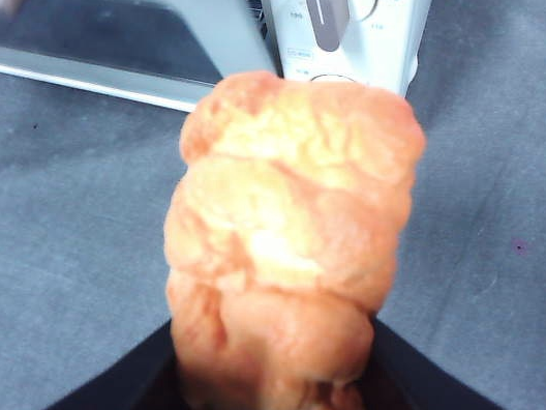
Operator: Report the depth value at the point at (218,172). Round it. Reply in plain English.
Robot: Estimated at 4 inches.
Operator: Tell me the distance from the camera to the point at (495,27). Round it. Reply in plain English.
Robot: Depth: 14 inches.
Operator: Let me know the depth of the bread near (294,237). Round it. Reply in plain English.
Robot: 3 inches or so.
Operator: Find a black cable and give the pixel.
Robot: I don't see the black cable anywhere in the frame.
